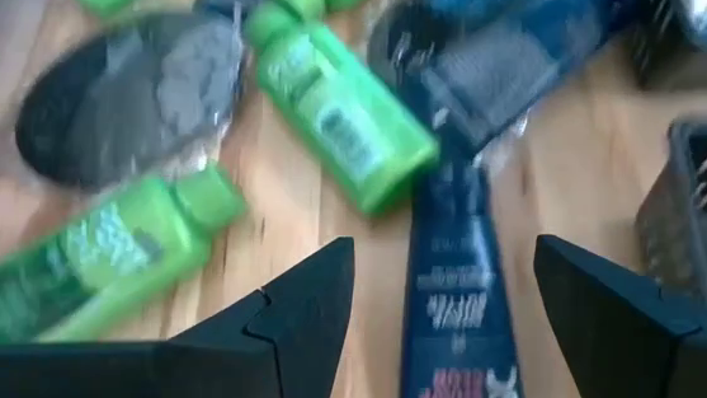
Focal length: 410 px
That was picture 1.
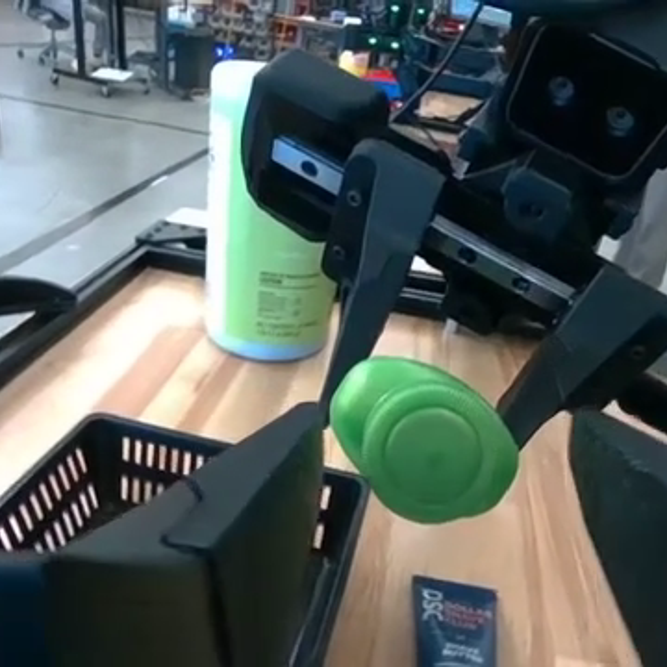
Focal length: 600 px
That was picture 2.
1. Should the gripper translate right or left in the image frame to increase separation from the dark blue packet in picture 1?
left
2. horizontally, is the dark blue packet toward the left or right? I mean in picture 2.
right
